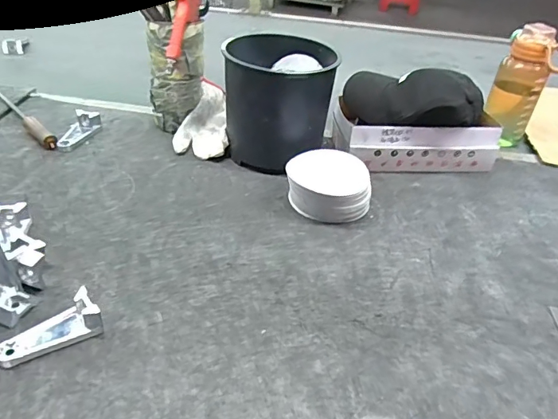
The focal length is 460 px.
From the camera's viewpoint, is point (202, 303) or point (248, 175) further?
point (248, 175)

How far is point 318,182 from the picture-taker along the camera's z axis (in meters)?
0.655

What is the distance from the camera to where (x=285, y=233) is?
636mm

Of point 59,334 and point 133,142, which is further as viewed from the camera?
point 133,142

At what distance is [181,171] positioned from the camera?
0.742 m

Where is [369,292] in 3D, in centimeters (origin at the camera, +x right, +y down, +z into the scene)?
(11.0, 10.1, 56.4)

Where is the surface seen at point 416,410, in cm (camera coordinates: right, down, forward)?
(13.1, 19.1, 44.1)

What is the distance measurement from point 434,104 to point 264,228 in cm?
33.6

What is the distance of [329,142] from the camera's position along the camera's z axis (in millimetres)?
882

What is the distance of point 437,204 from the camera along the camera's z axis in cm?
73.2

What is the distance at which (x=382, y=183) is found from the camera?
75.9cm

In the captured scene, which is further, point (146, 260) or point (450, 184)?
point (450, 184)

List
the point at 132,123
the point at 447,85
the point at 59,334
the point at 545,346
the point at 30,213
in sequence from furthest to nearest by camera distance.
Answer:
the point at 132,123, the point at 447,85, the point at 30,213, the point at 545,346, the point at 59,334

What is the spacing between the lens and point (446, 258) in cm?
63.1

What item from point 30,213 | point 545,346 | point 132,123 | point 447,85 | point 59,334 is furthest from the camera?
point 132,123

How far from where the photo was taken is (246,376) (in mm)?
454

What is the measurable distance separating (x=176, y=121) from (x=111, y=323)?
440mm

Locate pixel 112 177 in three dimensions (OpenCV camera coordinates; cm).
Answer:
(-25.6, -5.0, 71.6)

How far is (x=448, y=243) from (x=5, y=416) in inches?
21.89

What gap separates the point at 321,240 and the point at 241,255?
0.378 feet

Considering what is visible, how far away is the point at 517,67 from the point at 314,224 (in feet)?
1.776

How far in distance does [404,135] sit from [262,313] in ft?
1.332

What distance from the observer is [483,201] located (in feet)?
2.462
